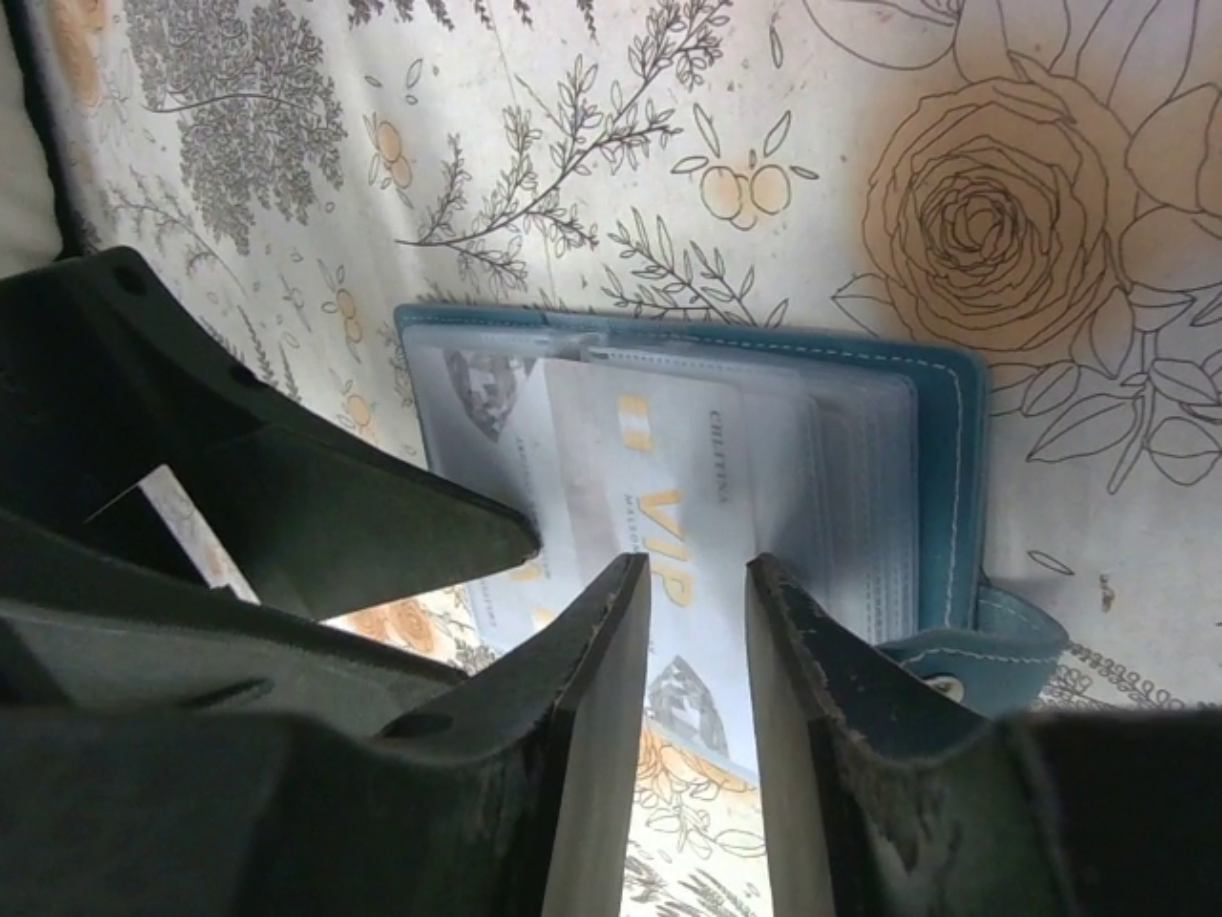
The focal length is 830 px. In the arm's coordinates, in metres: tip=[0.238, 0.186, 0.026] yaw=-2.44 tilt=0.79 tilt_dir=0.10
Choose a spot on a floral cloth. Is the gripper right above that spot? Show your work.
Floral cloth: pixel (1156, 195)
Spot straight below the gripper: (730, 546)
Error right in the image ≈ 0.057 m
Error up in the image ≈ 0.067 m
Image right, in the arm's axes = (cos(yaw), sin(yaw)) = (cos(-2.44), sin(-2.44)) = (-0.764, -0.645)
Image up, in the arm's axes = (-sin(yaw), cos(yaw)) = (0.645, -0.764)
Move = error right × image right + error up × image up = 0.057 × (-0.764, -0.645) + 0.067 × (0.645, -0.764) = (0.000, -0.088) m
New position = tip + move = (0.238, 0.186) + (0.000, -0.088) = (0.238, 0.098) m
Length of the move = √(0.000² + (-0.088)²) = 0.088 m
Lined up (within 0.02 m)? 0.088 ≥ 0.02, so no
